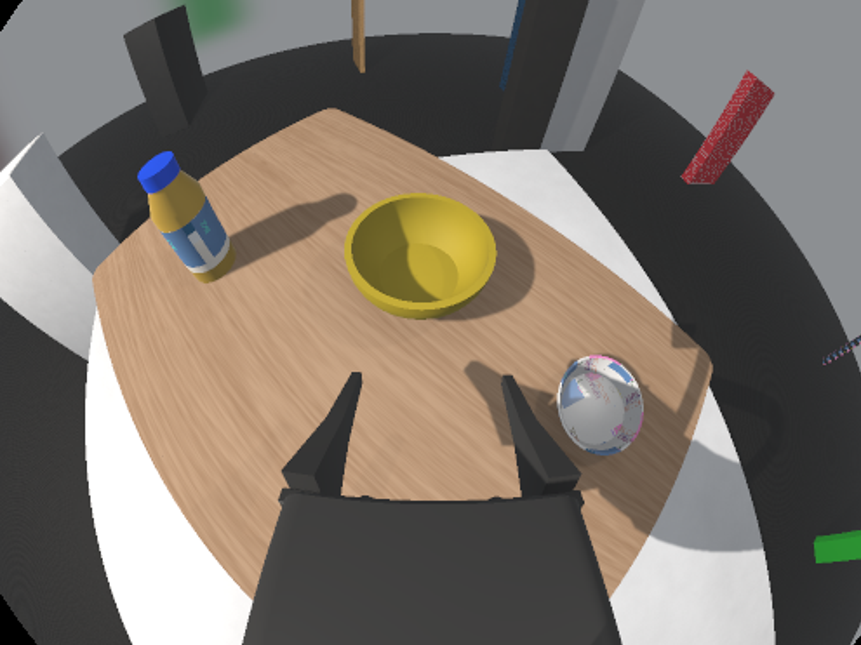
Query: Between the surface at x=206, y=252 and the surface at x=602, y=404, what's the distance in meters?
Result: 0.319 m
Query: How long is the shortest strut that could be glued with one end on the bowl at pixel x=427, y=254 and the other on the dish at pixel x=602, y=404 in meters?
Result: 0.078 m
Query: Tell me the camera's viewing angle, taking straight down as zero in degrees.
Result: 27°
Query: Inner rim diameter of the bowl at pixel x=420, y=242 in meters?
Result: 0.092 m
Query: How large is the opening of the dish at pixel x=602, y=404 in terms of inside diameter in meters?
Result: 0.068 m
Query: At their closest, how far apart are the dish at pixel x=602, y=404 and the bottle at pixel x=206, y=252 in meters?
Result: 0.274 m
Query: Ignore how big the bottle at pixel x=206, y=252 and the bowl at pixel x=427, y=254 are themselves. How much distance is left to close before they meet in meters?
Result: 0.112 m
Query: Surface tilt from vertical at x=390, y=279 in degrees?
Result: 89°
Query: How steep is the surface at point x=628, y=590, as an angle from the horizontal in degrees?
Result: 1°
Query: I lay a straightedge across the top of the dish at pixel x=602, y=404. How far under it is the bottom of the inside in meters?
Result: 0.013 m
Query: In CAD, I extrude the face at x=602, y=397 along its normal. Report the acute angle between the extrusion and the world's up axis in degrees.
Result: 0°
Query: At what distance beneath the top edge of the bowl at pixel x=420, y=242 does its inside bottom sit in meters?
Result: 0.035 m
